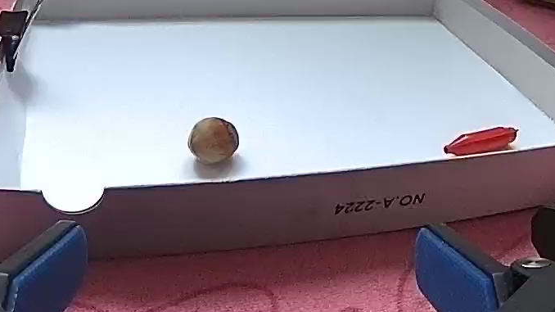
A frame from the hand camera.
<question>Scanning the photo from right to left, which object comes up first: the small round brown nut seen at column 214, row 137 or the black binder clip seen at column 10, row 24?
A. the black binder clip B. the small round brown nut</question>
<answer>B</answer>
<question>A list of the two items meant to run from right to left was accidentally written left to right. Which item heads that mistaken list, the small round brown nut seen at column 214, row 137 or the black binder clip seen at column 10, row 24?
A. the small round brown nut B. the black binder clip</question>
<answer>B</answer>
<question>Would it be wrong to say the part of the white cardboard tray seen at column 544, row 75 is in the left half of the picture?
A. no B. yes</question>
<answer>B</answer>
